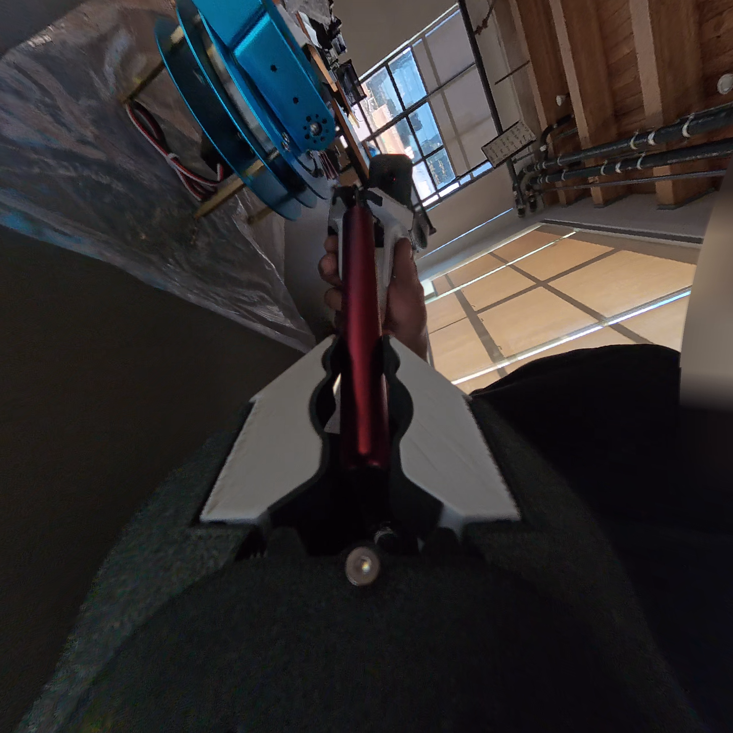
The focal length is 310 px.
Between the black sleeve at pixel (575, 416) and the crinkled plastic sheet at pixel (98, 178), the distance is 36.4 centimetres.
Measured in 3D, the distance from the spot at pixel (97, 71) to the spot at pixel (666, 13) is 424.4 centimetres.
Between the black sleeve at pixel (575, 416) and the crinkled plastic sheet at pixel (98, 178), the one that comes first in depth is the crinkled plastic sheet.
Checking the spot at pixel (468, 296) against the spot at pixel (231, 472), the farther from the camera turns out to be the spot at pixel (468, 296).
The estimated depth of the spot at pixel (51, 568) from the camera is 8.5 centimetres.
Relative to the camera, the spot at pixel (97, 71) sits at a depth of 17.3 centimetres.
